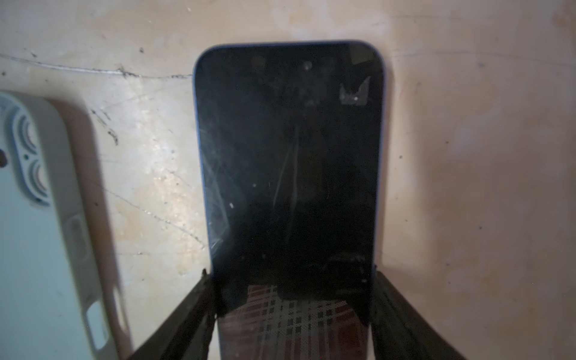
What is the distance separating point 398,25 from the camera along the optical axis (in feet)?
0.26

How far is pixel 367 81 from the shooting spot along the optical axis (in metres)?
0.08

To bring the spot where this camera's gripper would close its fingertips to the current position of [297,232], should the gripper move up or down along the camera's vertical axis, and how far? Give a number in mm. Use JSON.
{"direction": "up", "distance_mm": 27}

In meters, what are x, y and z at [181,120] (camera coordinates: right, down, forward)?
(-0.047, -0.022, 0.086)

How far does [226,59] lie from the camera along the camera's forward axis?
77mm

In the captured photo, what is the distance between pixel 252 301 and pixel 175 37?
11.1cm

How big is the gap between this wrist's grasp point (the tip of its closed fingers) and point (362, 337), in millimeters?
40

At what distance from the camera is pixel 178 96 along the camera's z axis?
0.275 feet

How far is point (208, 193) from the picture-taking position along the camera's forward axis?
0.09 meters

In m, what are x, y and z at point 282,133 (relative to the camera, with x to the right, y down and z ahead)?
(-0.004, -0.016, 0.081)

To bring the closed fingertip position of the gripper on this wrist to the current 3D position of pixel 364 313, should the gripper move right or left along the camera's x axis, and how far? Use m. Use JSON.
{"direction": "right", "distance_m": 0.035}

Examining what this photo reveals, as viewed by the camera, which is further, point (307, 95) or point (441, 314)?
point (441, 314)

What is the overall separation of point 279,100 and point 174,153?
51mm

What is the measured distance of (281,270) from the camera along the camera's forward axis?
0.09 meters

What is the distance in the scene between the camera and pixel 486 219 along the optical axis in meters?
0.09

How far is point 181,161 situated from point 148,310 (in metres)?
0.07

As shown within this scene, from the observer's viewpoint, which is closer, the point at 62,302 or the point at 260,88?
the point at 260,88

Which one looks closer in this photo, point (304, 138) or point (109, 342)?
point (304, 138)

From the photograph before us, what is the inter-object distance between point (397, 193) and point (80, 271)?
14.3 centimetres

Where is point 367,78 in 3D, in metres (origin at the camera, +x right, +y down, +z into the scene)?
(0.029, -0.035, 0.078)

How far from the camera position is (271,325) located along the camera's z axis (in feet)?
0.31

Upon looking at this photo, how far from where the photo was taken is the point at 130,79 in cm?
8.3

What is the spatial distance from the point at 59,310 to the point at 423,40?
20.4 cm

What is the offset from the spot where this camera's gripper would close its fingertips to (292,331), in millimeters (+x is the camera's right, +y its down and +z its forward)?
(1, 18, 1)

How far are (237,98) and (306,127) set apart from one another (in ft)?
0.10
